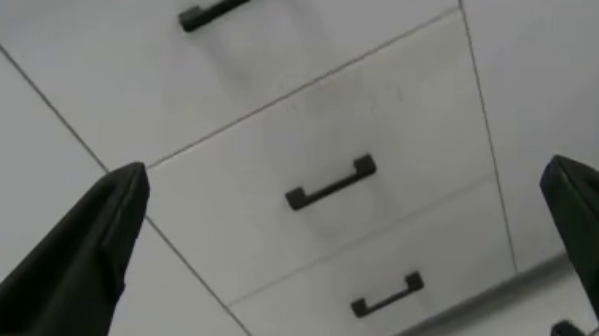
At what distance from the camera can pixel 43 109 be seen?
18.32 inches

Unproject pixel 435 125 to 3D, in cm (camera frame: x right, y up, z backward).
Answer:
(15.0, 4.6, -57.4)

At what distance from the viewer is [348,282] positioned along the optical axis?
668 millimetres

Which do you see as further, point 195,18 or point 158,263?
point 158,263

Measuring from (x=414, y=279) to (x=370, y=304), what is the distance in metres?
0.071

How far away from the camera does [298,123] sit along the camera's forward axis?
0.531 m

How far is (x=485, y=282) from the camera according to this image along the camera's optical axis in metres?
0.739

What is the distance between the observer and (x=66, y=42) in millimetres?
442

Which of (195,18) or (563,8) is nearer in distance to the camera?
(195,18)

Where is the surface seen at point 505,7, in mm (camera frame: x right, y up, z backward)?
(203, 157, -521)

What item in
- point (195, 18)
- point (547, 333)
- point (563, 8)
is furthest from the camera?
point (547, 333)

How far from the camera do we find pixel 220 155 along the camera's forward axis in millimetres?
528

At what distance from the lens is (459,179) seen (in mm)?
624

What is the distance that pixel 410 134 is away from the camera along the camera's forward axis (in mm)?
572

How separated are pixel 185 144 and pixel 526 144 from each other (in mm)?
397

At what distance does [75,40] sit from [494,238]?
552 millimetres

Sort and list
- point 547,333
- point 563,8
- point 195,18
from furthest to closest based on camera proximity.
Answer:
point 547,333, point 563,8, point 195,18

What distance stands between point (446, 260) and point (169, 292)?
362 mm

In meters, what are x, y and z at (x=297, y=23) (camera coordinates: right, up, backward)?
(-0.001, 0.128, -0.479)

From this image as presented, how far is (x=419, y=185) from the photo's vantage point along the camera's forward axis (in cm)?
61.2

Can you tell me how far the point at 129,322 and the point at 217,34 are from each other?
1.163 ft

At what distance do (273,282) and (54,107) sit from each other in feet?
1.027

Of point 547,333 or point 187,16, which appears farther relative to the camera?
point 547,333
